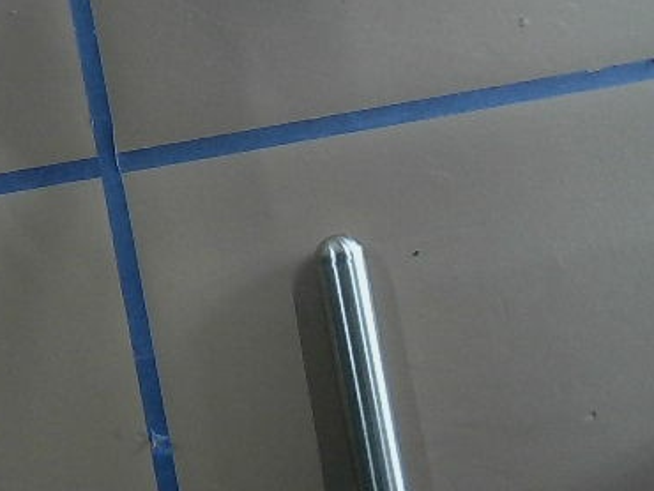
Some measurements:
### How far is the spot at pixel <626, 119> from the spot at pixel <108, 90>?
(1) 0.07 m (2) 0.13 m (3) 0.03 m (4) 0.25 m
4

### Tell me the distance from the viewpoint to the spot at pixel <82, 218>.
(1) 0.38 m (2) 0.64 m
1

### If you stretched a string from the spot at pixel <66, 467> straight to the spot at pixel <230, 0>, how long would it be?
(1) 0.13 m (2) 0.23 m
2

